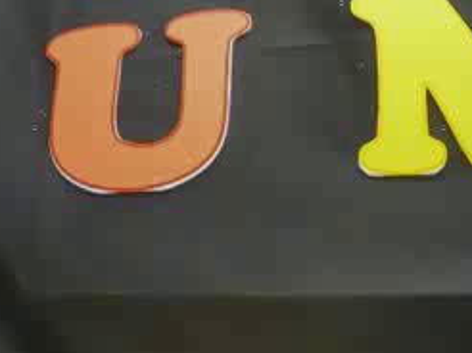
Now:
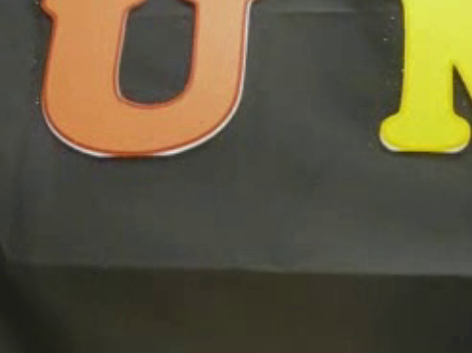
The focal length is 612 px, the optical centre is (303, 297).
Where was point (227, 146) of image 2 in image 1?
[218, 179]
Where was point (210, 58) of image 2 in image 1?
[198, 96]
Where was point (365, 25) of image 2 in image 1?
[342, 55]
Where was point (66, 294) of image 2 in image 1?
[77, 321]
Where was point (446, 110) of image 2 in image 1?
[421, 132]
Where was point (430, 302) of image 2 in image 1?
[413, 321]
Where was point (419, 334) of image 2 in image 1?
out of view
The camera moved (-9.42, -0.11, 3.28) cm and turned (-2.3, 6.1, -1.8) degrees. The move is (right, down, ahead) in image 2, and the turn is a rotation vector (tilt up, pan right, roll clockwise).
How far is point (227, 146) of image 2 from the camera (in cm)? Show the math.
In image 1: (218, 179)
Lens distortion: too large to triangulate
Depth by eye ≈ 70.7 cm
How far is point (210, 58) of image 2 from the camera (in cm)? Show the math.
In image 1: (198, 96)
Lens distortion: too large to triangulate
Depth by eye ≈ 70.7 cm
